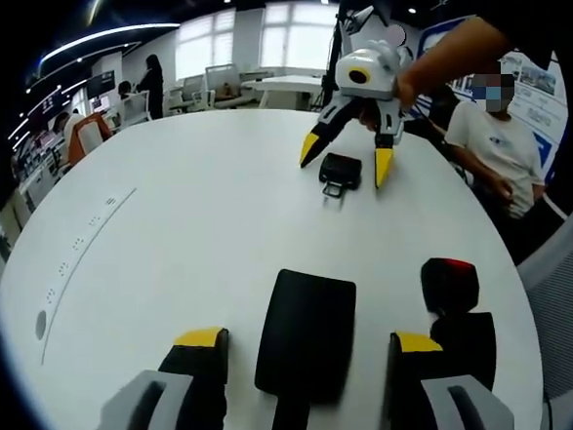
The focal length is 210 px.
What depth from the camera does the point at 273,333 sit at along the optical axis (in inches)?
3.71

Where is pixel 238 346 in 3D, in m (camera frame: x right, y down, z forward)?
(-0.033, 0.084, 0.112)

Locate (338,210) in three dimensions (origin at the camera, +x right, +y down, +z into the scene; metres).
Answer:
(0.056, -0.006, 0.220)

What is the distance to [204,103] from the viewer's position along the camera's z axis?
201.7 cm

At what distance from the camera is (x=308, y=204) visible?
22.5 centimetres

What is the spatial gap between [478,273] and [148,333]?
32.4cm

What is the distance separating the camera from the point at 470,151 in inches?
25.73

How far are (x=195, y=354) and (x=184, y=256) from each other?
11.0 cm

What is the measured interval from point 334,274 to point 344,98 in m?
0.246

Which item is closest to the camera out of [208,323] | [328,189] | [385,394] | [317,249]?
[385,394]

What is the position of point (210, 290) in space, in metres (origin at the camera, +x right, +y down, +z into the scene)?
(-0.059, 0.056, 0.143)

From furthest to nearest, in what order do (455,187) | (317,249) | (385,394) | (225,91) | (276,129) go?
(225,91)
(276,129)
(455,187)
(317,249)
(385,394)

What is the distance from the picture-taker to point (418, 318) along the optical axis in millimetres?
123

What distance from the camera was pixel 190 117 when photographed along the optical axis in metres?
0.571

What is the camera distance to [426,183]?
288 mm

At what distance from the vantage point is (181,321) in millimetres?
122

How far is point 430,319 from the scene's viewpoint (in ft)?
0.397

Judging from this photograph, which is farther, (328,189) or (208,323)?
(328,189)

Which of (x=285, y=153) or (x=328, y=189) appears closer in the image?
(x=328, y=189)

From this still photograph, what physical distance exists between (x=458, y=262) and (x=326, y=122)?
0.773 feet

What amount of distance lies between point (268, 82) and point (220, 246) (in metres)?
1.992

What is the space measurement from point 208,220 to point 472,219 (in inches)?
14.46

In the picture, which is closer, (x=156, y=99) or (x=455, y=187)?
(x=455, y=187)
